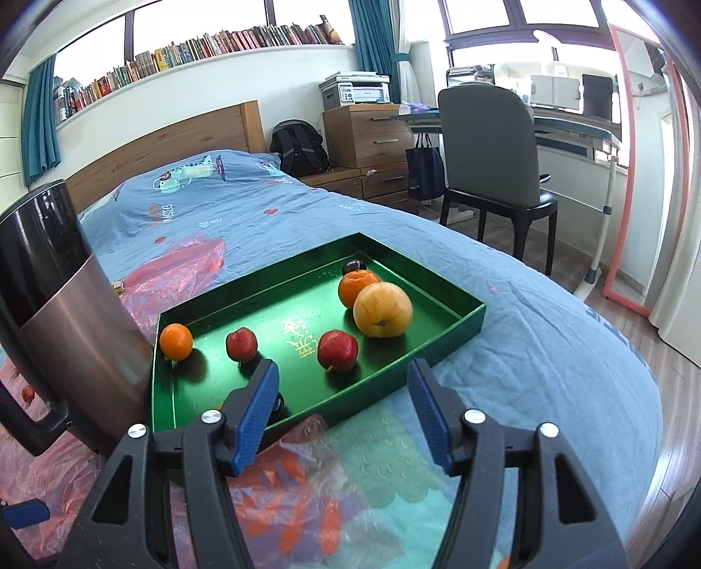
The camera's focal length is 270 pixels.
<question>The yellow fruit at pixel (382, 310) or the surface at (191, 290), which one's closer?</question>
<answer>The yellow fruit at pixel (382, 310).</answer>
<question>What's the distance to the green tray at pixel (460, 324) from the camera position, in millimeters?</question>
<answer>206 millimeters or so.</answer>
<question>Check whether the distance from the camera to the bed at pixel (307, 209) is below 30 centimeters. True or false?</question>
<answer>False.</answer>
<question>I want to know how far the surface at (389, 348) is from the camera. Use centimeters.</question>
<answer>23.7 centimeters or so.</answer>
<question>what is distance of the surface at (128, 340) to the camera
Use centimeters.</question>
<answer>It's about 18.3 centimeters away.</answer>
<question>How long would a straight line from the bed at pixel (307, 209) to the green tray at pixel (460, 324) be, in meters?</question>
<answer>Around 0.531 meters, point to point.</answer>
